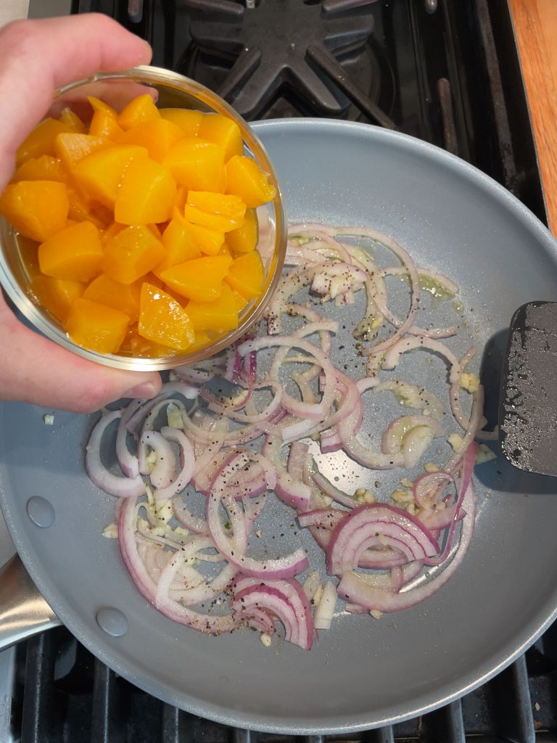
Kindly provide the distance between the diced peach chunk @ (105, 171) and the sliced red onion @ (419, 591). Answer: 22.6 cm.
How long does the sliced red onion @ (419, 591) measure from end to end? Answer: 6.0 cm.
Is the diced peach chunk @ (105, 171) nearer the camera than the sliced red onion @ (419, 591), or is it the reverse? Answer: The diced peach chunk.
